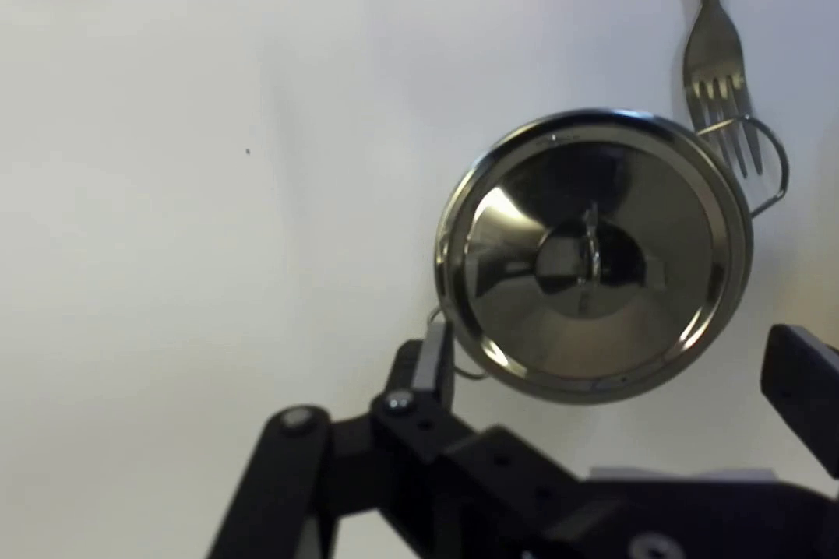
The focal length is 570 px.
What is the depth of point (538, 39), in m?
0.226
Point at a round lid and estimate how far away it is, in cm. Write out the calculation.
Position in the image: (593, 236)
Endpoints: (593, 110), (593, 402)
Span in pixels = 402 - 110 = 292 px
Real span ≈ 9.1 cm
Depth = focal length · real span / span in pixels = 570 · 9.1 / 292 = 17.8 cm
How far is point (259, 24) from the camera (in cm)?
22.6
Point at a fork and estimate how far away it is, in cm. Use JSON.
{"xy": [718, 100], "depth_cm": 22.8}
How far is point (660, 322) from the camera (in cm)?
18.1
